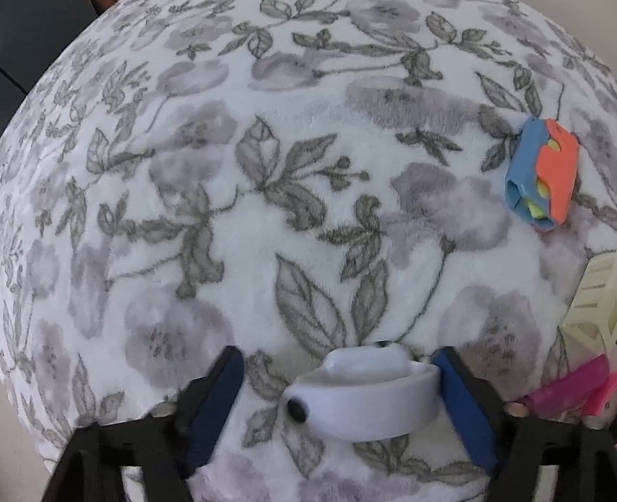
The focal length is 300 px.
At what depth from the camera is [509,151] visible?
14.2cm

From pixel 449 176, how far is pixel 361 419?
126 millimetres

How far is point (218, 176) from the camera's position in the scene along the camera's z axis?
0.16m

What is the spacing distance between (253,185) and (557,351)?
19.1 cm

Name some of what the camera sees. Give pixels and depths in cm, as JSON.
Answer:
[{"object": "white wristband", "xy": [367, 399], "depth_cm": 8.6}]

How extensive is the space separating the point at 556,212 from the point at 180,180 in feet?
0.69

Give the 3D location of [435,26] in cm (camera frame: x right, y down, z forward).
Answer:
(9.8, -19.0, 17.7)

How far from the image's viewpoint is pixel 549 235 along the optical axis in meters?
0.13

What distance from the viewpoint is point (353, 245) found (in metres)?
0.14

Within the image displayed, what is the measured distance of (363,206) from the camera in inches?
5.67

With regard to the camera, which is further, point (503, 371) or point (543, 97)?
point (543, 97)

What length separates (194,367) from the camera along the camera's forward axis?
136mm

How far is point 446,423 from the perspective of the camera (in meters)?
0.11

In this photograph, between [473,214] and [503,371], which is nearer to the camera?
[503,371]

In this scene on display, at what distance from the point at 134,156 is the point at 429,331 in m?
0.21

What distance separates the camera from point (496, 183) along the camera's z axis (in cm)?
13.9

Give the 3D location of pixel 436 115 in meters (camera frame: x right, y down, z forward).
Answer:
(0.074, -0.083, 0.152)
